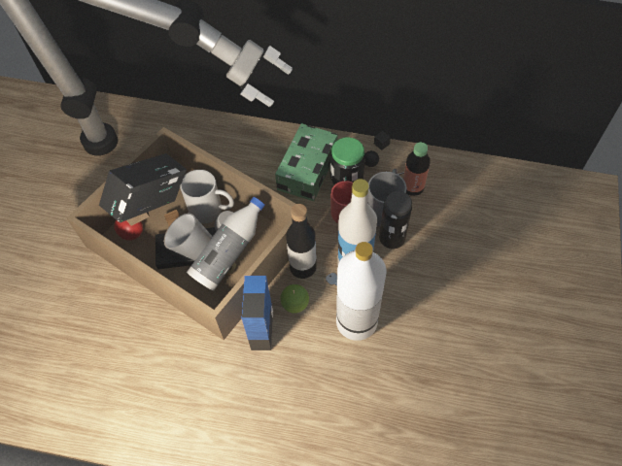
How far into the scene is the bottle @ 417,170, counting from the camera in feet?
4.6 feet

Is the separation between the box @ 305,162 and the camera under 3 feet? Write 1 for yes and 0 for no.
0

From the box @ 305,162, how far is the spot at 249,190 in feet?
0.5 feet

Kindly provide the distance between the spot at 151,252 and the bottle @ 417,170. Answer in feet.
2.1 feet

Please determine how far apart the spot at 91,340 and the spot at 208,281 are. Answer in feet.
0.9 feet

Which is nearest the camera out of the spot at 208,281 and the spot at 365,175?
the spot at 208,281

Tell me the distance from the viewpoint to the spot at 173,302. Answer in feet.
4.4 feet

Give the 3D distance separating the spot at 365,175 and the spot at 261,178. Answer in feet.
0.8 feet

